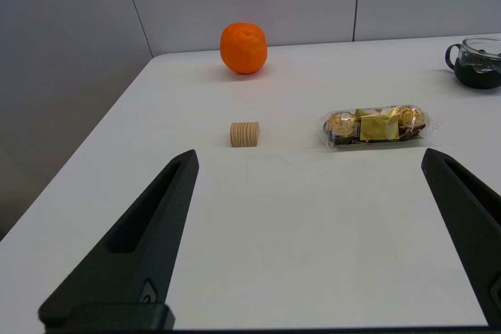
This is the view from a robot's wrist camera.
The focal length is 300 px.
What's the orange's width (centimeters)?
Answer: 7.1
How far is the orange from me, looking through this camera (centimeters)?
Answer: 44.3
